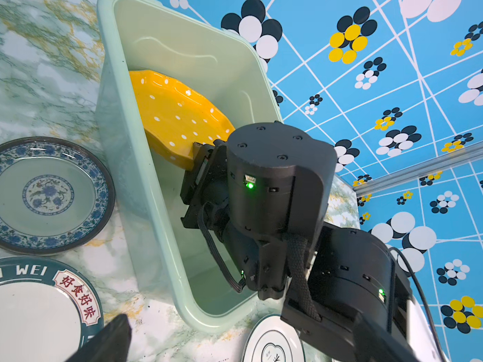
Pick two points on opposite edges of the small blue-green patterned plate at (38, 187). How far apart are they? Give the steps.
Actual size: about 14.9 cm
Edge pixels: (38, 137), (38, 254)
Size in pixels = 254 - 137 = 117 px
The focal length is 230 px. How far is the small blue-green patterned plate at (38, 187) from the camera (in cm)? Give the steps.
Depth = focal length * actual size / size in pixels = 230 * 14.9 / 117 = 29.3 cm
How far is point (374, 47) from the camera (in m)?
0.56
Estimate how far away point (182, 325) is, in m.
0.39
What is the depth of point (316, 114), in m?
0.74
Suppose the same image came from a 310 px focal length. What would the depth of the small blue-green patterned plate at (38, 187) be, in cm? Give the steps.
Depth = focal length * actual size / size in pixels = 310 * 14.9 / 117 = 39.5 cm
